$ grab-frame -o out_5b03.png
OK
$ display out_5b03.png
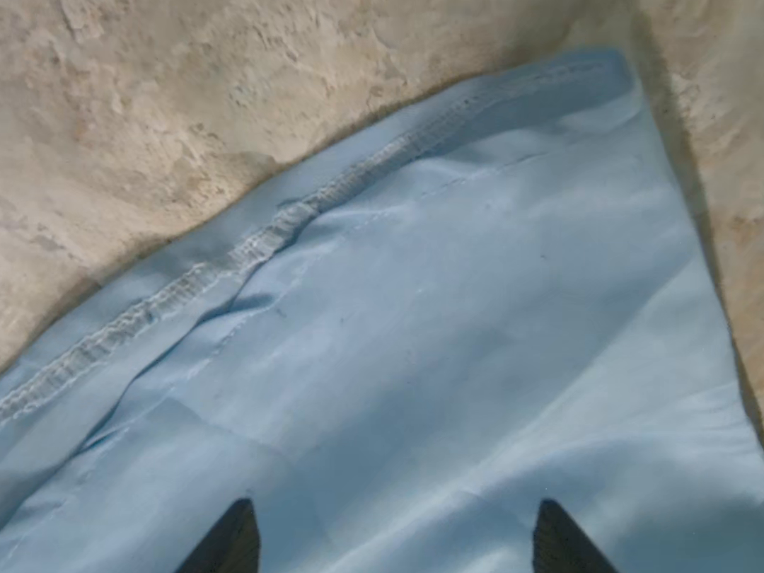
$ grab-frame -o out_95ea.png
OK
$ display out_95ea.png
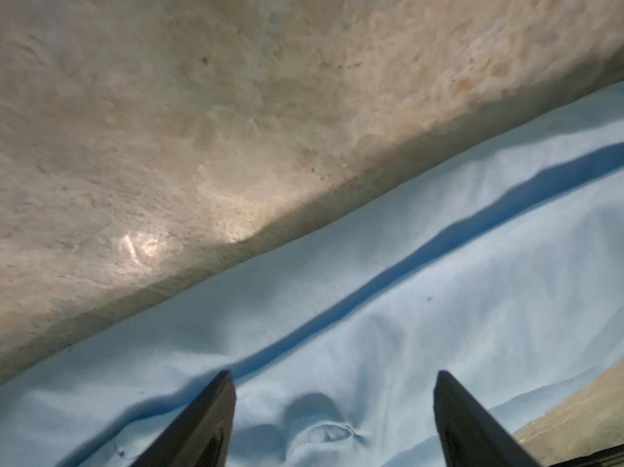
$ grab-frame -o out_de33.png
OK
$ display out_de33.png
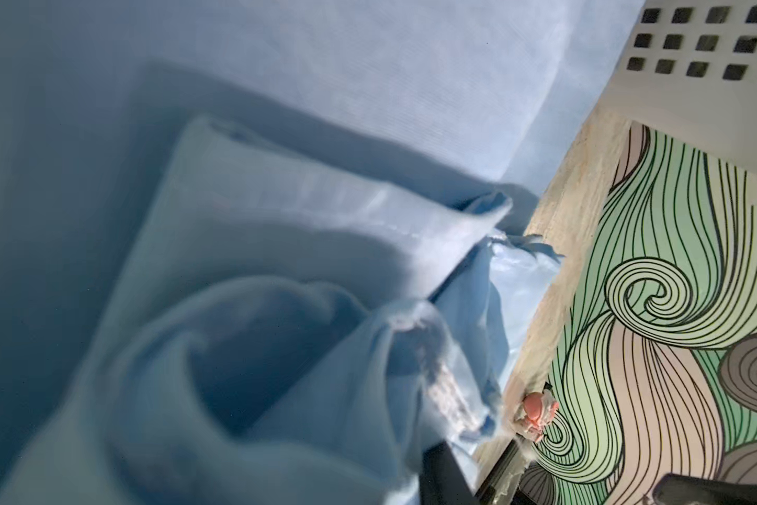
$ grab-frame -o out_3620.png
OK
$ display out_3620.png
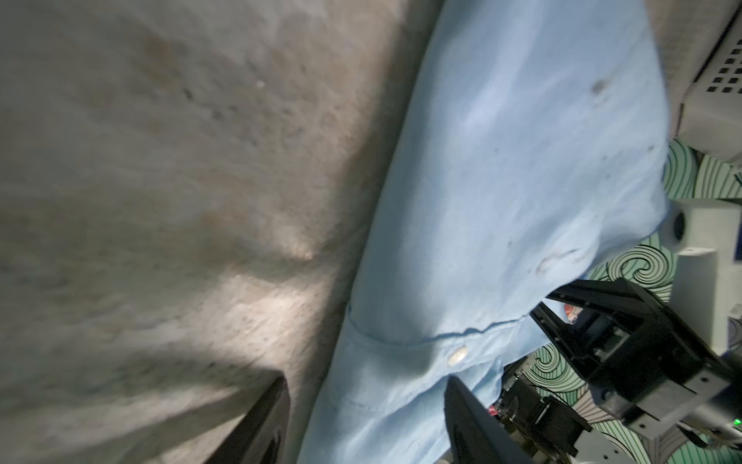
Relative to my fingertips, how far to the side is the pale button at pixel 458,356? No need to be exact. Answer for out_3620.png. Estimate: 0.04 meters to the right.
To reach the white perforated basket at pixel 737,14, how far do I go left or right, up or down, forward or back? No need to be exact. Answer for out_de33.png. It needs 0.14 meters to the right, 0.10 meters up and 0.10 meters forward.
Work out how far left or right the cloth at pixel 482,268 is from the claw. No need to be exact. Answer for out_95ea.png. Something like 0.07 meters to the right.
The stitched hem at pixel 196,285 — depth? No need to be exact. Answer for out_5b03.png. 0.12 meters.
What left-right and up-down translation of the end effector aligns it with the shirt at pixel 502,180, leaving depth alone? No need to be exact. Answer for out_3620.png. 0.04 meters to the right and 0.07 meters up, then it's aligned.
